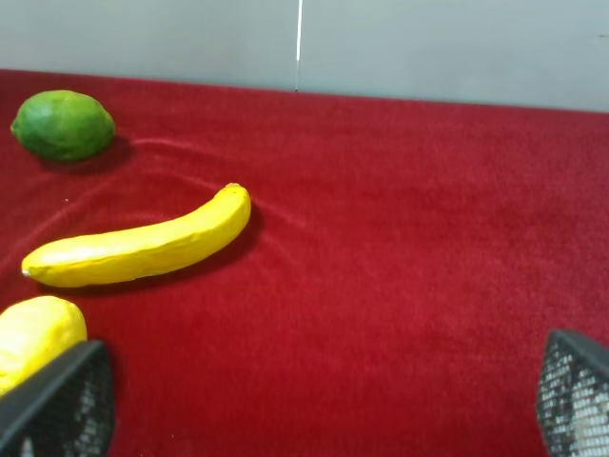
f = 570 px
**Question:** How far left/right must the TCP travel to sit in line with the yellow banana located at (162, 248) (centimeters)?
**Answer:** Left by 11.2 centimeters.

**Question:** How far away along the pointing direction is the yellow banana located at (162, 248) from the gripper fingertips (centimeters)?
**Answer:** 30.8 centimeters.

